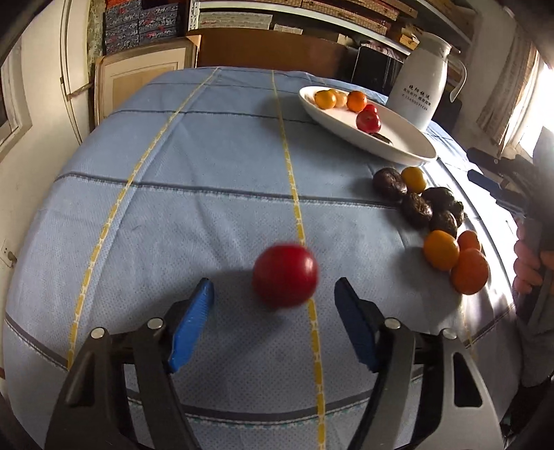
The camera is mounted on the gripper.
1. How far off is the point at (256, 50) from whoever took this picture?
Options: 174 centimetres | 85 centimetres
85 centimetres
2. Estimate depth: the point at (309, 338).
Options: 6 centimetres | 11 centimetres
11 centimetres
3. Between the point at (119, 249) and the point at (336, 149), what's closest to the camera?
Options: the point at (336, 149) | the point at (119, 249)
the point at (119, 249)
